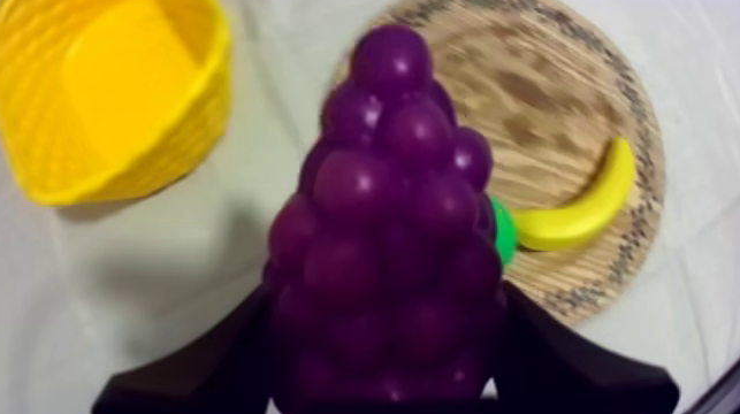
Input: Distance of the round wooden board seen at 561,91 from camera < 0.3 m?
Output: no
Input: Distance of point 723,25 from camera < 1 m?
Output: yes
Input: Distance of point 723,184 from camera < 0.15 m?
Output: no
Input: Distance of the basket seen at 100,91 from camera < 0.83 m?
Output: yes
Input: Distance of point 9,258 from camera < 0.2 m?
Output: no
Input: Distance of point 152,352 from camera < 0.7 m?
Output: yes
